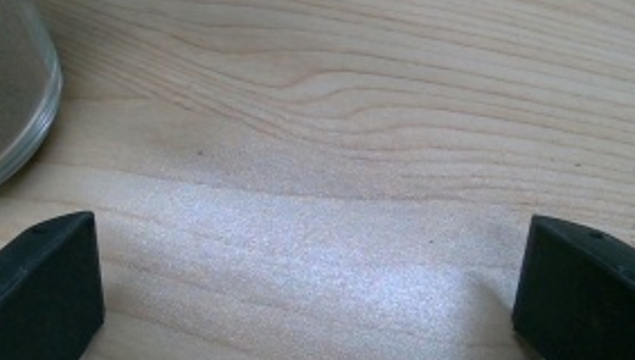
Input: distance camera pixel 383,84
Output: 74 mm.
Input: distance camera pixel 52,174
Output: 61 mm.
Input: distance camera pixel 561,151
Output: 71 mm.
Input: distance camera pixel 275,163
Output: 66 mm.
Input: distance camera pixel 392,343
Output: 56 mm.
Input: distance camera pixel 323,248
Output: 60 mm.
